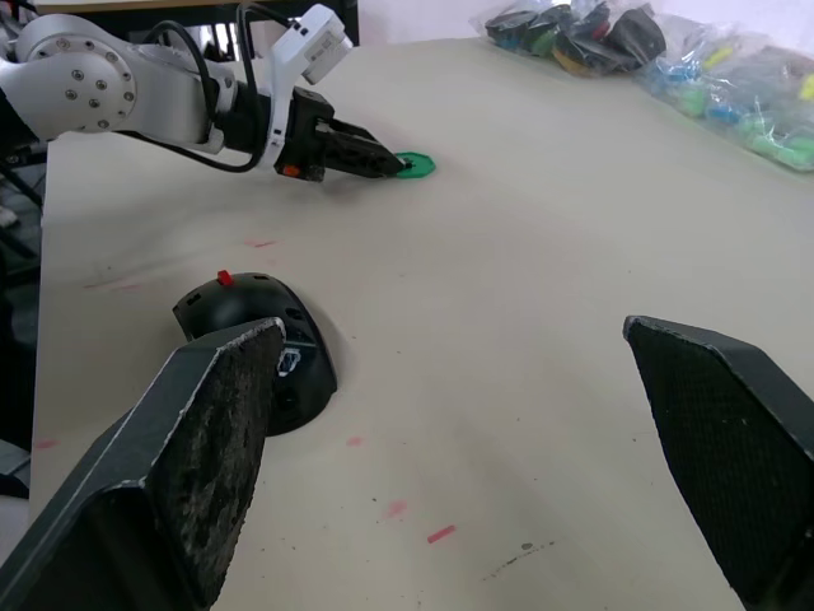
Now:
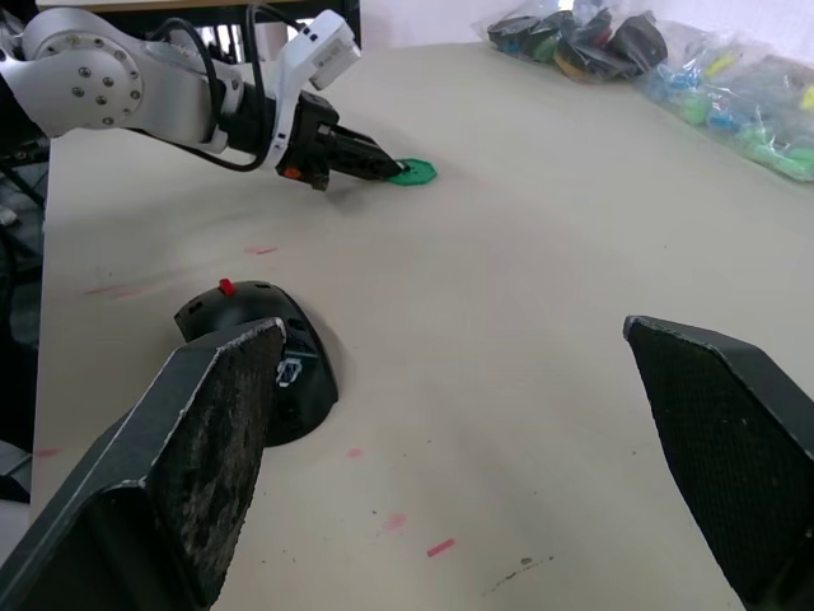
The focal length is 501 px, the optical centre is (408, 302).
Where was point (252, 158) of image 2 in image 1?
[248, 157]
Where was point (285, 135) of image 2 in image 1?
[281, 131]
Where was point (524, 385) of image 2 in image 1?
[524, 373]
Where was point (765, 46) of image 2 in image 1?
[763, 37]
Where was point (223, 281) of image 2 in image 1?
[221, 273]
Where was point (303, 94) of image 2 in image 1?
[296, 90]
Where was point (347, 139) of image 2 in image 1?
[347, 136]
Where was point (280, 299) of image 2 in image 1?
[278, 290]
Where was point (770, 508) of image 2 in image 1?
on the gripper
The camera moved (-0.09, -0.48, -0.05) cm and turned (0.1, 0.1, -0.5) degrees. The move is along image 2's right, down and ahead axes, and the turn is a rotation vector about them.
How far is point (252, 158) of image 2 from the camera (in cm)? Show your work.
Match in image 1: (248, 157)
Lens distortion: small
Without the rotation = (248, 157) rotated by (-0.1, -0.1, 0.5) degrees = (248, 156)
Parallax in x = 248 − 252 = -4 px, too small to triangulate
Depth ≈ 44.0 cm
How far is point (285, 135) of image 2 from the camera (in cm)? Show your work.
Match in image 1: (281, 131)
Lens distortion: small
Without the rotation = (281, 131) rotated by (-0.1, -0.1, 0.5) degrees = (282, 131)
Parallax in y = 131 − 135 = -4 px, too small to triangulate
Depth ≈ 34.7 cm
